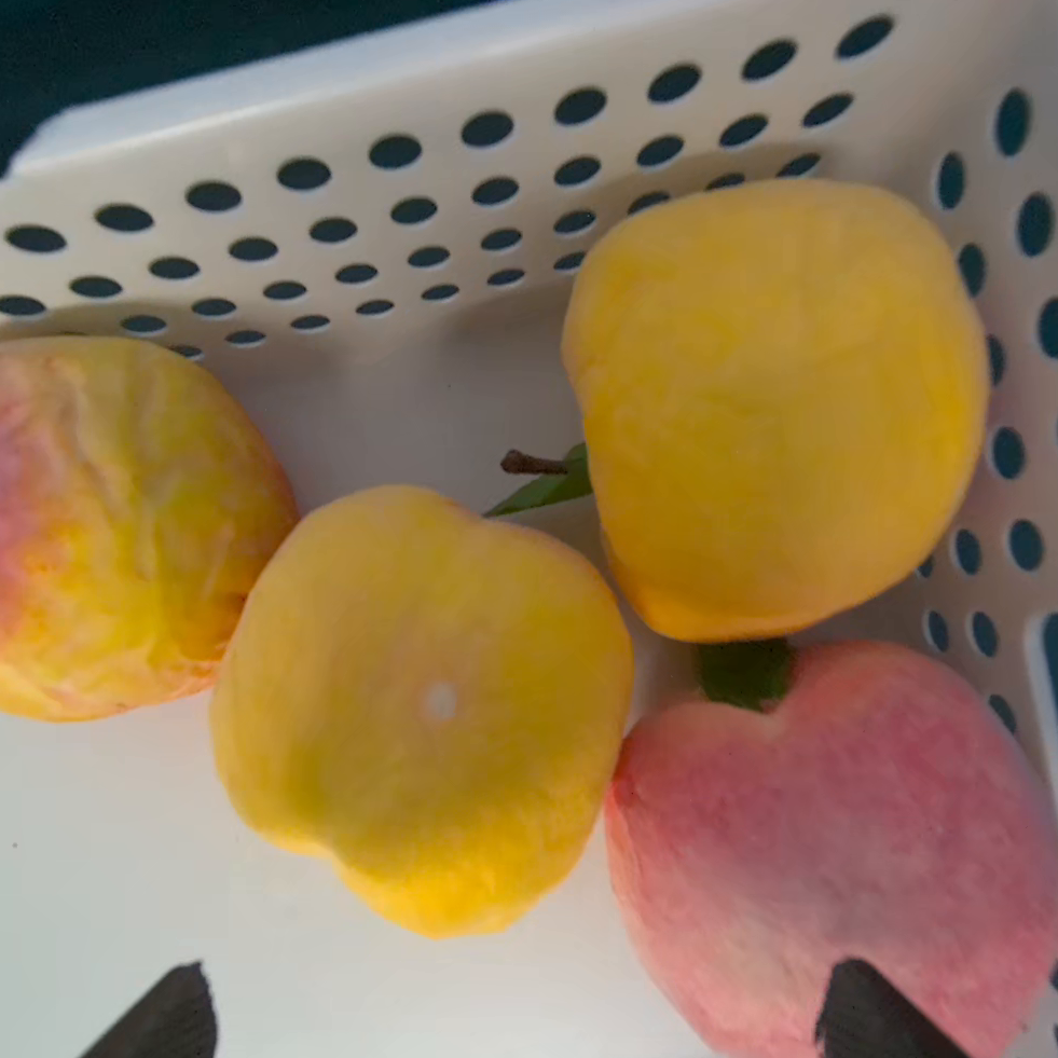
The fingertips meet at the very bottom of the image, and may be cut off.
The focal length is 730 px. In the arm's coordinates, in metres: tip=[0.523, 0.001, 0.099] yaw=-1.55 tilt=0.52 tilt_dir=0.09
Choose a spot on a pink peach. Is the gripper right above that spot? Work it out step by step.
Pink peach: pixel (835, 850)
Where the gripper would land: (516, 932)
Gap right in the picture ~ 0.051 m
Gap up in the picture ~ 0.016 m
Picture right, in the arm's axes = (cos(yaw), sin(yaw)) = (cos(-1.55), sin(-1.55)) = (0.021, -1.000)
Picture up, in the arm's axes = (-sin(yaw), cos(yaw)) = (1.000, 0.021)
Move = gap right * picture right + gap up * picture up = 0.051 * (0.021, -1.000) + 0.016 * (1.000, 0.021) = (0.017, -0.051) m
Goal = tip + move = (0.523, 0.001) + (0.017, -0.051) = (0.540, -0.050) m
Distance to move = sqrt(0.017**2 + (-0.051)**2) = 0.054 m
Lined up (within 0.02 m)? 0.054 >= 0.02, so no
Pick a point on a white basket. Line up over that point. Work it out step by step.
White basket: pixel (253, 220)
Where the gripper would land: (516, 932)
Gap right in the picture ~ -0.046 m
Gap up in the picture ~ 0.113 m
Picture right, in the arm's axes = (cos(yaw), sin(yaw)) = (cos(-1.55), sin(-1.55)) = (0.021, -1.000)
Picture up, in the arm's axes = (-sin(yaw), cos(yaw)) = (1.000, 0.021)
Move = gap right * picture right + gap up * picture up = -0.046 * (0.021, -1.000) + 0.113 * (1.000, 0.021) = (0.112, 0.048) m
Goal = tip + move = (0.523, 0.001) + (0.112, 0.048) = (0.635, 0.049) m
Distance to move = sqrt(0.112**2 + 0.048**2) = 0.122 m
Lined up before the move (within 0.02 m)? 0.122 >= 0.02, so no
